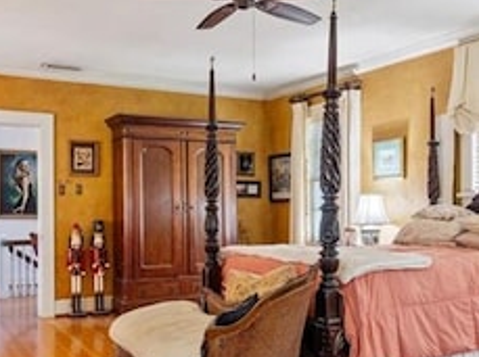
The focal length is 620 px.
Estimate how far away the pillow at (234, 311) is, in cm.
278.2
